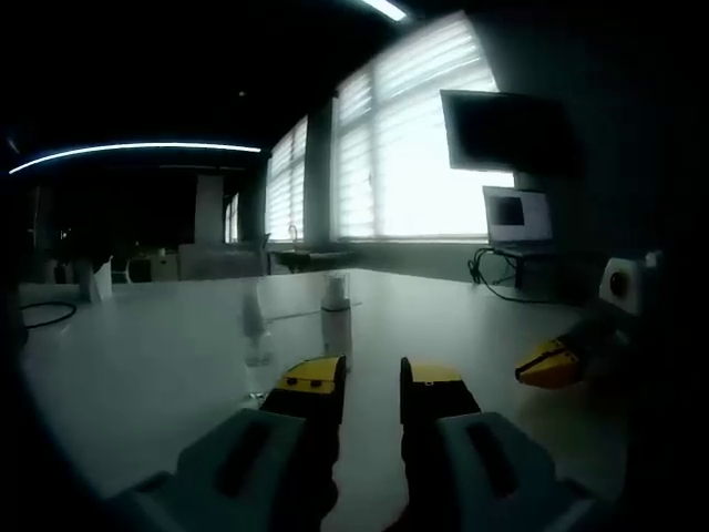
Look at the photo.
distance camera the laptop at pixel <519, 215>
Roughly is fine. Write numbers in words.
seventy-nine centimetres
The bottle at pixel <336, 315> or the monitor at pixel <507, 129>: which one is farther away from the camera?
the monitor
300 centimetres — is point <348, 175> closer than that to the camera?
yes
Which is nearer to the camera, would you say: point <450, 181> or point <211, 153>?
point <450, 181>
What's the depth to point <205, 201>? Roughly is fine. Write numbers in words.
four hundred twenty centimetres
